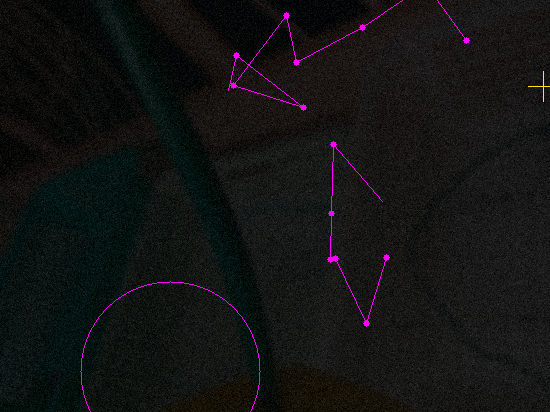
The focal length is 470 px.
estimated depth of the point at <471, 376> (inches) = 12.7
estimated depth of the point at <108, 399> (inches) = 17.9
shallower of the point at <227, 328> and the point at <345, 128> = point at <345, 128>
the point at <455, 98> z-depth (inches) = 15.7
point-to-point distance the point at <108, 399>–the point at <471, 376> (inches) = 13.2
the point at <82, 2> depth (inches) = 17.4
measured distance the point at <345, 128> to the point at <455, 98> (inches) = 3.8
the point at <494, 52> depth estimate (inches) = 14.2
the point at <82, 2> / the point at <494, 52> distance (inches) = 14.3
